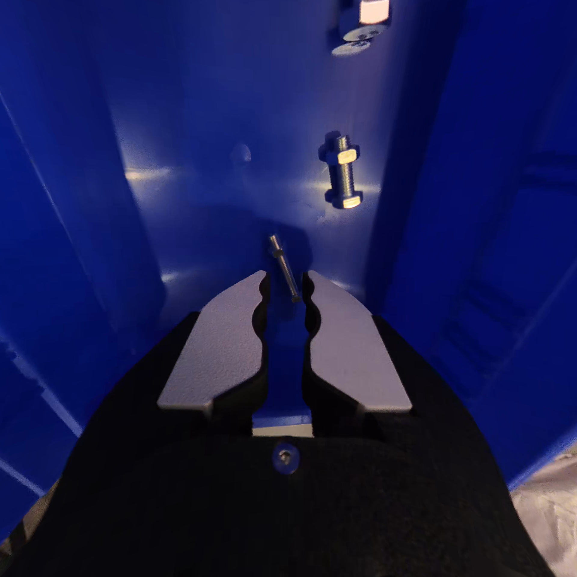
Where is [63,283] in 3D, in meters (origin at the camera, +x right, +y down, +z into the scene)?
(-0.115, -0.003, 0.123)

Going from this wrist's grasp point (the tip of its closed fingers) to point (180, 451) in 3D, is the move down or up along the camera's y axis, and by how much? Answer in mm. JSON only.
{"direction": "down", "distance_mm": 41}

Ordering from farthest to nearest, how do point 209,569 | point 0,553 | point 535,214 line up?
point 0,553, point 535,214, point 209,569

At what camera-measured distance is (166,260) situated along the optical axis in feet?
0.456

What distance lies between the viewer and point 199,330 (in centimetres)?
8.6

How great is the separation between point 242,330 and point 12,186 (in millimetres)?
114

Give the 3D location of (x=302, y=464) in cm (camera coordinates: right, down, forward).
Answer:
(0.3, 3.5, 4.9)

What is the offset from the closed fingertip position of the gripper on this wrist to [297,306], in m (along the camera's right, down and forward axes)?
(0.007, 0.020, 0.020)

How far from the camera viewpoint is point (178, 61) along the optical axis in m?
0.096

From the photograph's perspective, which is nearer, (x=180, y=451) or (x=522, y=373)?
(x=180, y=451)

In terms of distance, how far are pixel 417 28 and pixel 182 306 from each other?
177 millimetres

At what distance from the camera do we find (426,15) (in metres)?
0.094

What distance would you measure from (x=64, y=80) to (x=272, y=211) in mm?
96

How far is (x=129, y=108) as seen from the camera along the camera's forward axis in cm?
10.2

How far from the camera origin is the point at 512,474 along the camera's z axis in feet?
0.308

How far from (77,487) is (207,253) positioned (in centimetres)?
10.9

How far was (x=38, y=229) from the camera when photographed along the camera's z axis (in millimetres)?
111

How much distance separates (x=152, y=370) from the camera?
7.1cm

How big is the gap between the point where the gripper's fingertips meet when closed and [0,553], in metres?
2.340

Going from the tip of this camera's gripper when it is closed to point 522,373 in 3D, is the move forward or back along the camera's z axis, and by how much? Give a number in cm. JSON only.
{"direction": "back", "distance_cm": 5.8}

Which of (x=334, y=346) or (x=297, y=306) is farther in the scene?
(x=297, y=306)

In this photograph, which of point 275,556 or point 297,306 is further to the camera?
point 297,306

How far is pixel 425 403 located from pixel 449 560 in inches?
1.23

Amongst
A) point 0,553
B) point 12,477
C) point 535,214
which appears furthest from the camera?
point 0,553

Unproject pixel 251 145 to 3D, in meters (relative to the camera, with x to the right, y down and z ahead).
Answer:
(-0.017, -0.067, 0.112)

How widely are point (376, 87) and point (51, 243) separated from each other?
0.167 meters

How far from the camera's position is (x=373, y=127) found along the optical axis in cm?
11.3
